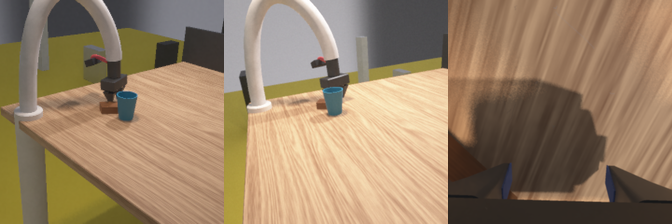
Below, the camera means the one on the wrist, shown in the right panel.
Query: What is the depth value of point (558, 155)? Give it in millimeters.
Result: 147
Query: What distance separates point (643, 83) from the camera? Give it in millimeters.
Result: 132
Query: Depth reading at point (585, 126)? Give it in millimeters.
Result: 141
